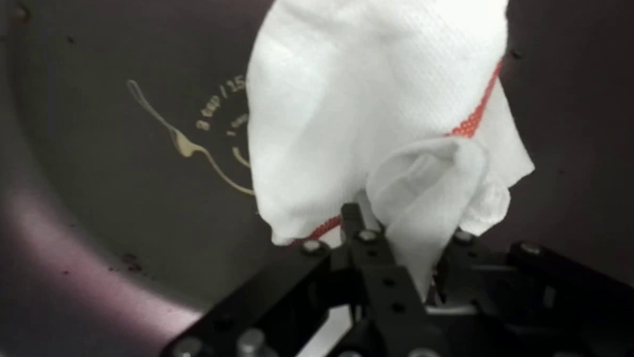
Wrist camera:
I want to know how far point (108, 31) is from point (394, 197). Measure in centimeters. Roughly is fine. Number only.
14
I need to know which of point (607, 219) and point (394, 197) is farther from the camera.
point (607, 219)
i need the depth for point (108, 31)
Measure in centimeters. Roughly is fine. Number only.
16
